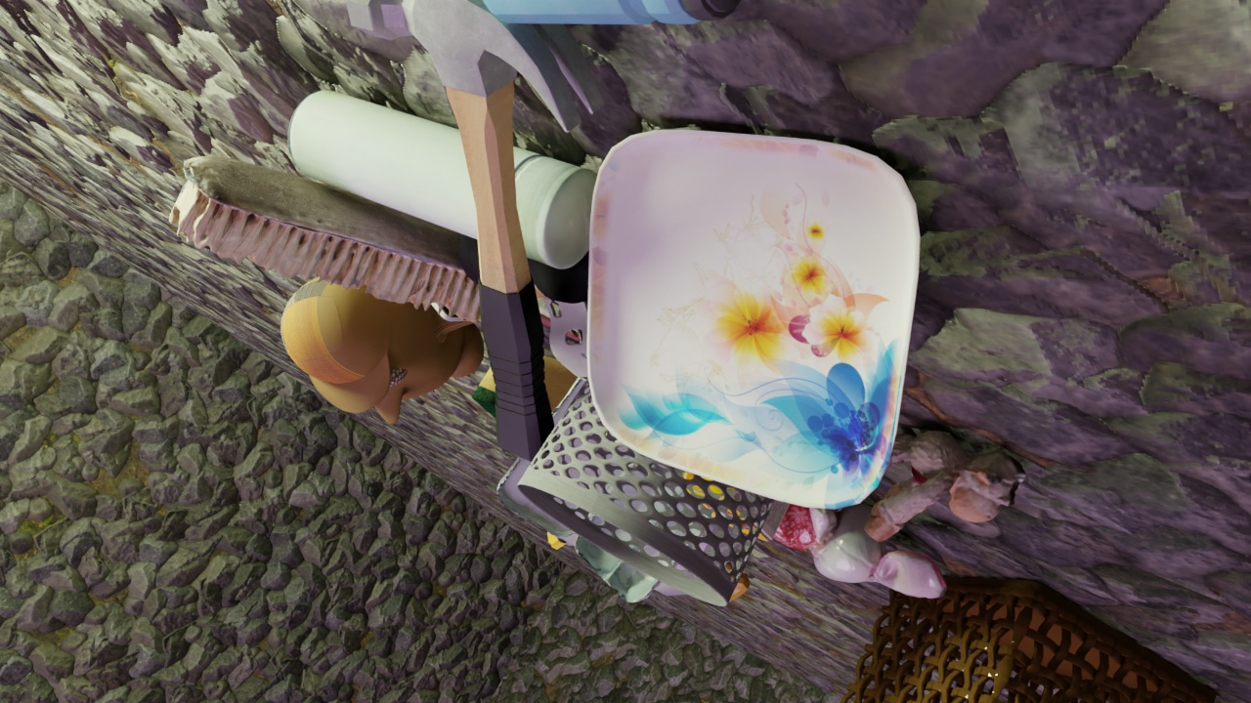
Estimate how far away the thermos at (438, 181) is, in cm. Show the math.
Edge pixels: (288, 124), (588, 226)
True size across the line of sight ≈ 21.4 cm
Apparent size = √((588 - 288)² + (226 - 124)²) = 317 px
Focal length ≈ 900 px
Depth = focal length · true size / apparent size = 900 · 21.4 / 317 = 60.8 cm
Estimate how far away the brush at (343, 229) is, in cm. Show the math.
Edge pixels: (176, 198), (478, 286)
True size across the line of sight ≈ 23.8 cm
Apparent size = √((478 - 176)² + (286 - 198)²) = 315 px
Depth = focal length · true size / apparent size = 900 · 23.8 / 315 = 68.0 cm
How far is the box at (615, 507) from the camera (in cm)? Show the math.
Edge pixels: (548, 436), (740, 576)
True size across the line of sight ≈ 22.3 cm
Apparent size = √((740 - 548)² + (576 - 436)²) = 238 px
Depth = focal length · true size / apparent size = 900 · 22.3 / 238 = 84.3 cm
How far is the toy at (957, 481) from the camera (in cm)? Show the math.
Edge pixels: (874, 504), (1012, 503)
True size across the line of sight ≈ 9.8 cm
Apparent size = √((1012 - 874)² + (504 - 503)²) = 138 px
Depth = focal length · true size / apparent size = 900 · 9.8 / 138 = 63.9 cm
